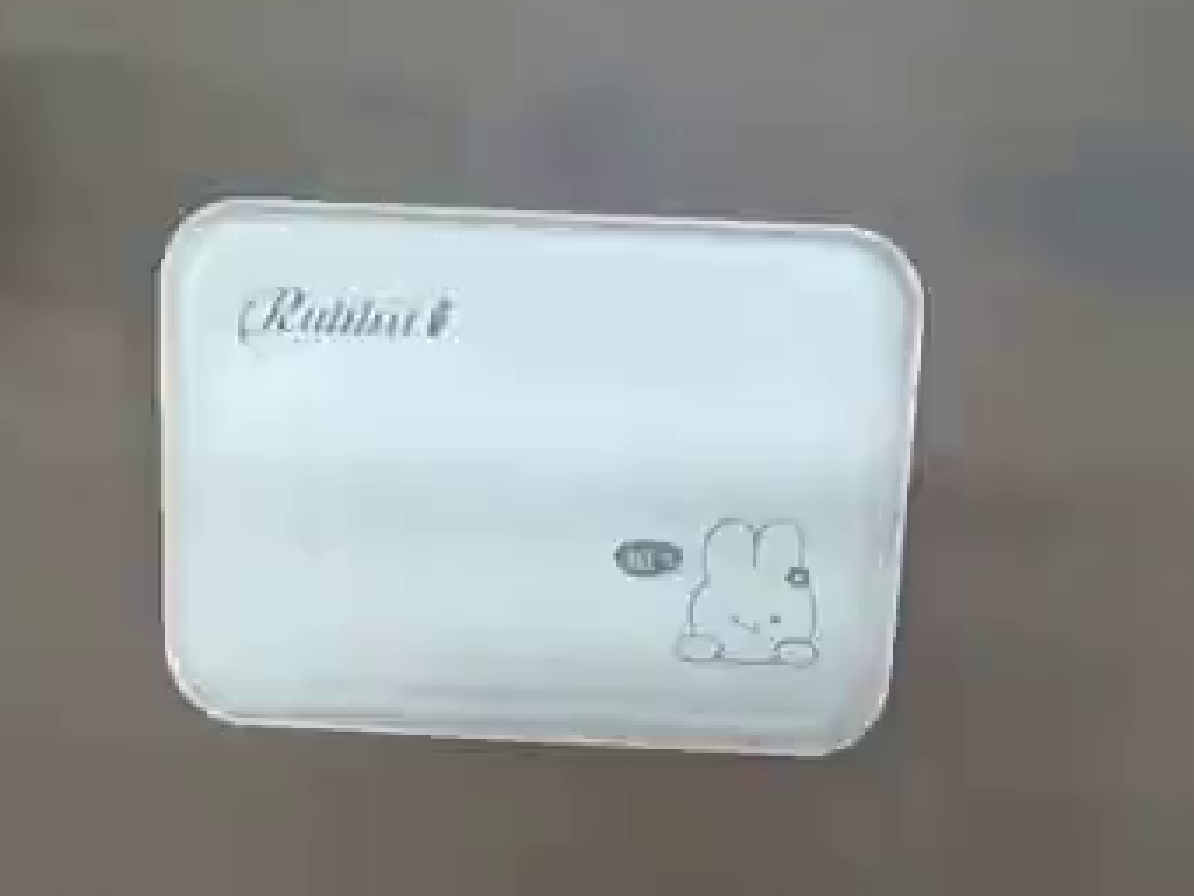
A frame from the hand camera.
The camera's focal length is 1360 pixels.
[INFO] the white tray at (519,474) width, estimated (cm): 21.9
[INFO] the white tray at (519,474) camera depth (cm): 56.4
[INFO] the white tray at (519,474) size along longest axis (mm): 308
